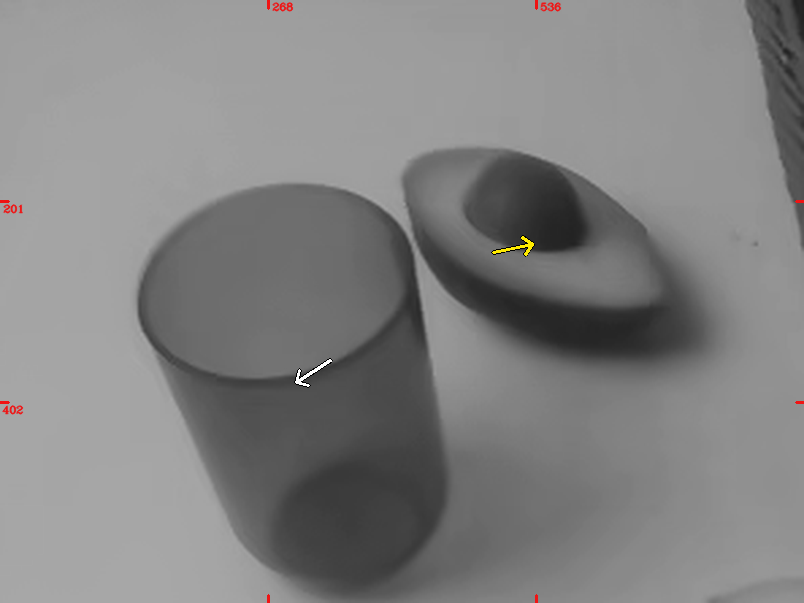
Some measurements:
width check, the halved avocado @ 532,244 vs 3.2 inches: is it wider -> No
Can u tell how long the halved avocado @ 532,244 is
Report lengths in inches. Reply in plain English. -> Roughly 3.5 inches.
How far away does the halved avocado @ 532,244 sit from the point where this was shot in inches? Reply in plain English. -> Around 19.6 inches.
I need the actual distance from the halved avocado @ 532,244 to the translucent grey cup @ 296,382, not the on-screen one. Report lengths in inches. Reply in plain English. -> Just about 5.2 inches.
